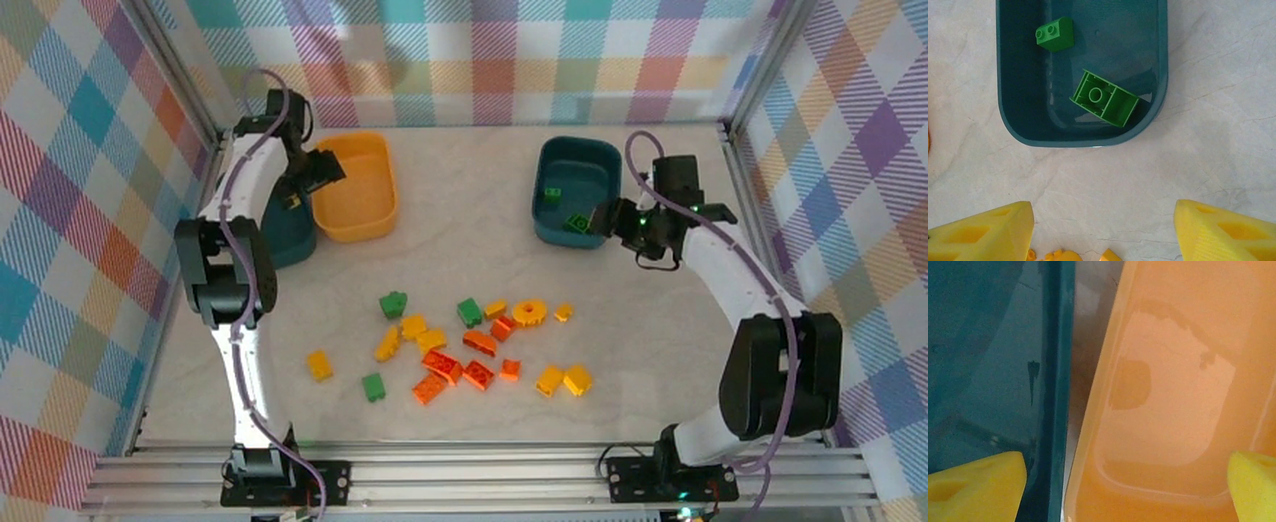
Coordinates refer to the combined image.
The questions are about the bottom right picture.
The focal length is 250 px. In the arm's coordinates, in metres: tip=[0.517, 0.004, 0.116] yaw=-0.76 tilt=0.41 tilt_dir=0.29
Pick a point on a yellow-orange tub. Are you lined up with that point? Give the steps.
Yellow-orange tub: pixel (1179, 375)
Spot straight below the gripper: (1098, 405)
Offset right in the image ~ 0.061 m
Offset up in the image ~ 0.020 m
Image right, in the arm's axes = (cos(yaw), sin(yaw)) = (cos(-0.76), sin(-0.76)) = (0.725, -0.689)
Image up, in the arm's axes = (-sin(yaw), cos(yaw)) = (0.689, 0.725)
Move = offset right * image right + offset up * image up = 0.061 * (0.725, -0.689) + 0.020 * (0.689, 0.725) = (0.058, -0.028) m
Goal = tip + move = (0.517, 0.004) + (0.058, -0.028) = (0.575, -0.024) m
Length of the move = sqrt(0.058**2 + (-0.028)**2) = 0.064 m
Lined up (within 0.02 m)? 0.064 >= 0.02, so no
